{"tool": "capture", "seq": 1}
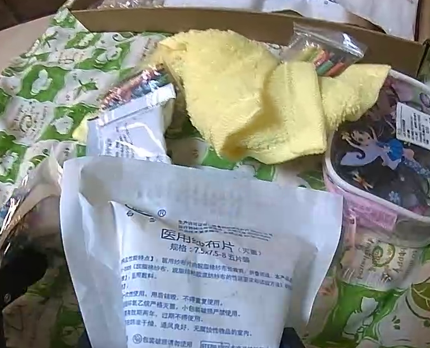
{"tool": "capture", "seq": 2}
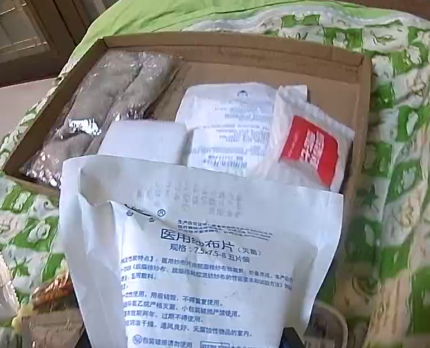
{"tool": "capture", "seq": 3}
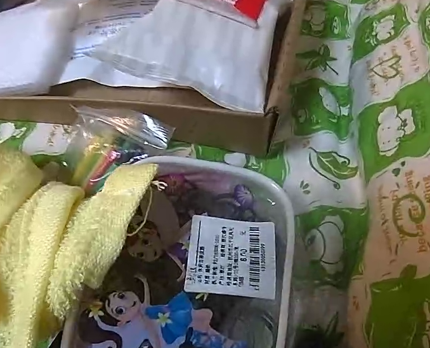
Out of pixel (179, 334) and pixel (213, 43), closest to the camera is pixel (179, 334).
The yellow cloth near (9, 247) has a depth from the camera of 9.5cm.
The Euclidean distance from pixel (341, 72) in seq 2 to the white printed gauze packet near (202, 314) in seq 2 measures 27.8cm.
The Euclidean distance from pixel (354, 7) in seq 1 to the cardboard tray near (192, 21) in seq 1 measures 11.9cm.
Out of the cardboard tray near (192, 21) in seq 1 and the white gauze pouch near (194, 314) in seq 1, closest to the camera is the white gauze pouch.
